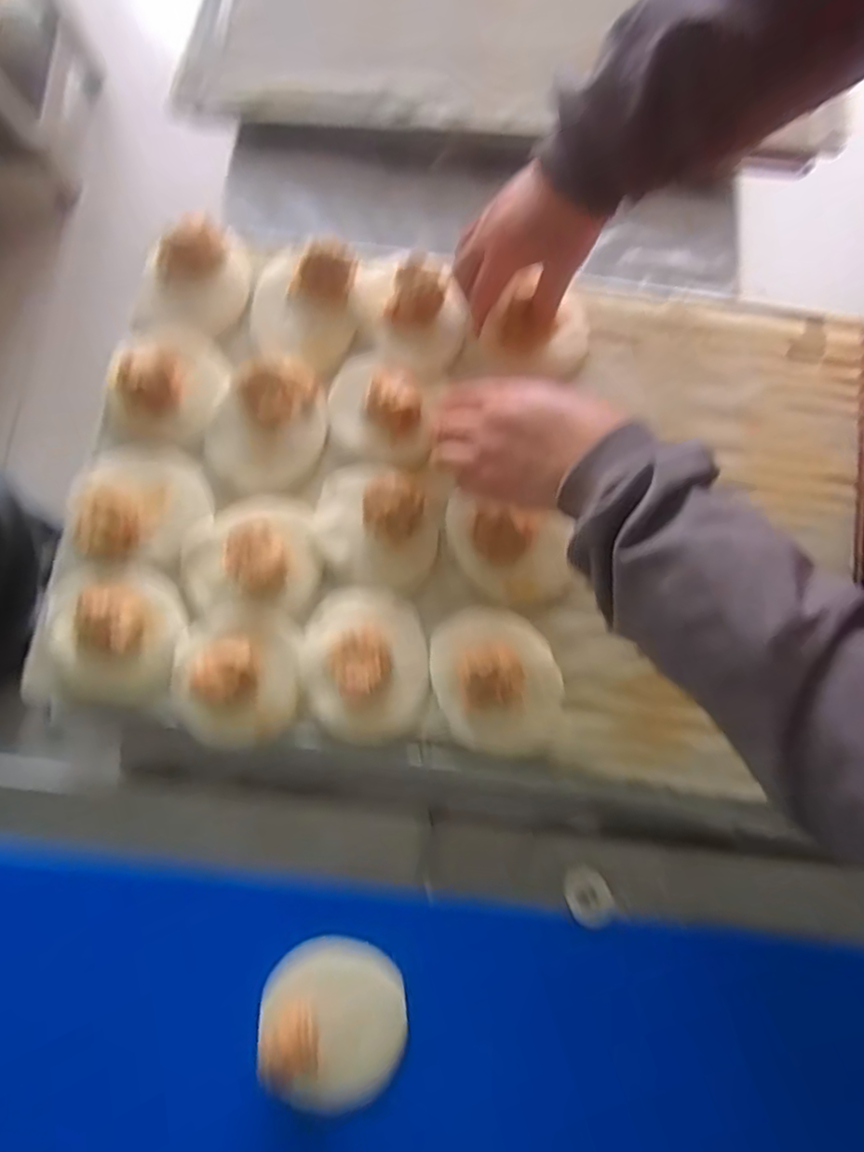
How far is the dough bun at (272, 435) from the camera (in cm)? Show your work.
Edges: (265, 357), (265, 495)
Actual size ≈ 10.5 cm
Size in the image = 495 - 357 = 138 px
Focal length ≈ 650 px
Distance = focal length * actual size / size in the image = 650 * 10.5 / 138 = 49.5 cm
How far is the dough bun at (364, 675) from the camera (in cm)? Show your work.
Edges: (364, 588), (364, 743)
Actual size ≈ 11.0 cm
Size in the image = 743 - 588 = 155 px
Distance = focal length * actual size / size in the image = 650 * 11.0 / 155 = 46.1 cm
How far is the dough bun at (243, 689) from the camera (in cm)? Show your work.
Edges: (230, 614), (230, 747)
Actual size ≈ 9.3 cm
Size in the image = 747 - 614 = 133 px
Distance = focal length * actual size / size in the image = 650 * 9.3 / 133 = 45.5 cm
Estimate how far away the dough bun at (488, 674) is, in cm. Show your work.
Edges: (496, 611), (496, 755)
Actual size ≈ 10.1 cm
Size in the image = 755 - 611 = 144 px
Distance = focal length * actual size / size in the image = 650 * 10.1 / 144 = 45.6 cm
